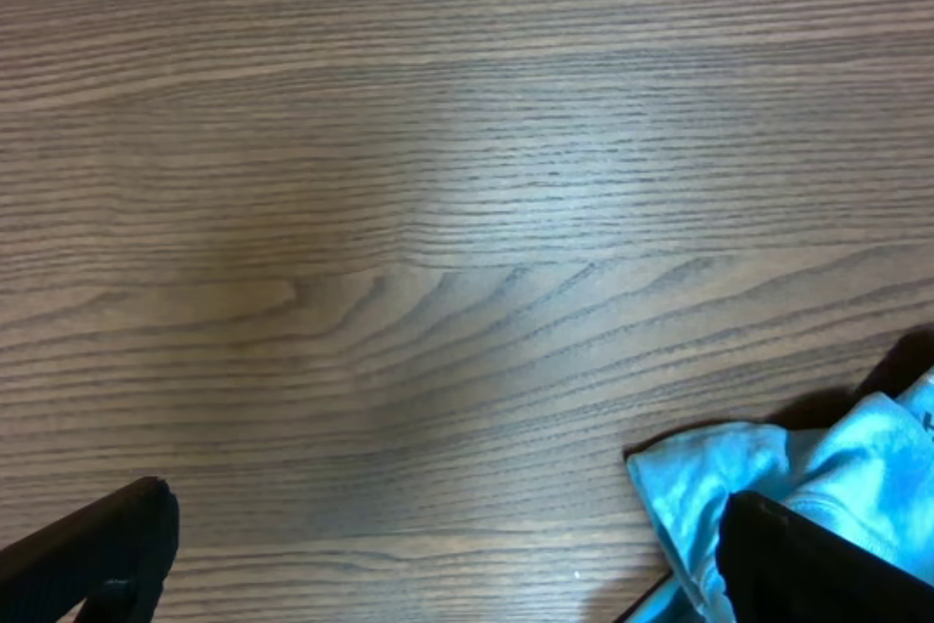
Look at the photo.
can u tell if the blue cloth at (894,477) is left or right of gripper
That's right.
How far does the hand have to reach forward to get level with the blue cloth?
Roughly 0.104m ahead of the tips.
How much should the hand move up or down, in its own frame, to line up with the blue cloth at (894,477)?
Move the gripper 0.089m down.
